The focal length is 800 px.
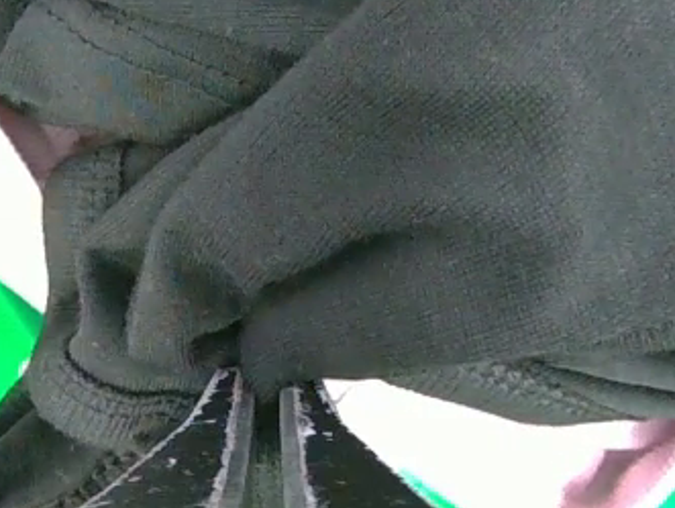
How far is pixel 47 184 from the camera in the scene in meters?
0.140

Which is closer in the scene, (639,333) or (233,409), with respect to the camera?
(233,409)

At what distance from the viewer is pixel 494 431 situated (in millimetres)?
170

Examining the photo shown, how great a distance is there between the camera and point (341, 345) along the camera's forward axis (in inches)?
4.70

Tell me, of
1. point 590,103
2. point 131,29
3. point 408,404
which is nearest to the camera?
point 590,103

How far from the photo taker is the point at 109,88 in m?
0.128

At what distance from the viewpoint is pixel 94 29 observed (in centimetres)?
12.3

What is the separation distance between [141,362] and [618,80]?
0.271 feet

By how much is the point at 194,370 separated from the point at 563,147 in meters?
0.068

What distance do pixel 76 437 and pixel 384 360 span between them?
0.189ft

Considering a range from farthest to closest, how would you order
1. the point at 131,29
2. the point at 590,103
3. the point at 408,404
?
the point at 408,404, the point at 131,29, the point at 590,103

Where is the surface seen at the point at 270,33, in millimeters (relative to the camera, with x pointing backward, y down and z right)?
(-111, -31, -9)

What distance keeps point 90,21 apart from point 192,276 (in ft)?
0.143

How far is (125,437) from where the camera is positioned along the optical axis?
137mm

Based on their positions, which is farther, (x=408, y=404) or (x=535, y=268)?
(x=408, y=404)

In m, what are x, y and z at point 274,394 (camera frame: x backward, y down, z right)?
(-0.126, 0.022, -0.010)

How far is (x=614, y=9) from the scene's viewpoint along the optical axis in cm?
9.5

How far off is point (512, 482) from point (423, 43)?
11.3 cm

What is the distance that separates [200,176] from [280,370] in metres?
0.033

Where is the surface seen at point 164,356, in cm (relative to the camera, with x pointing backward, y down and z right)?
(-12.7, 1.6, -2.8)

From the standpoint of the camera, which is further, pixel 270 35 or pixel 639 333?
pixel 639 333

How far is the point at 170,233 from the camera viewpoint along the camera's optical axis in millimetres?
116

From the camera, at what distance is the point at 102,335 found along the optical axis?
13.1 cm
